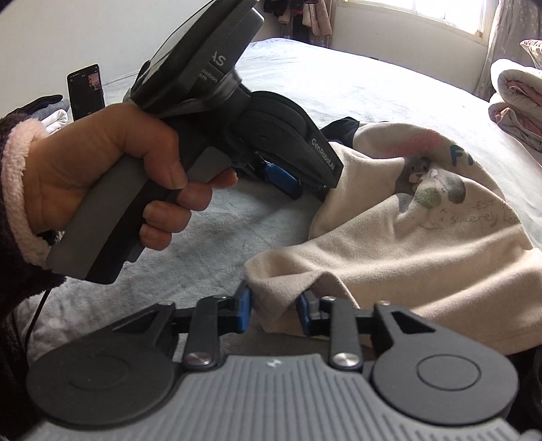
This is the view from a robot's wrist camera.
(1) Give the 3D distance separating the phone at (x=85, y=91) and the point at (x=263, y=247).
Solution: 499mm.
(2) Give the depth of the point at (x=365, y=33) relative to the camera.
Solution: 1819mm.
(3) What margin of depth does the phone at (x=85, y=91) have over the point at (x=211, y=290)?
Solution: 175mm.
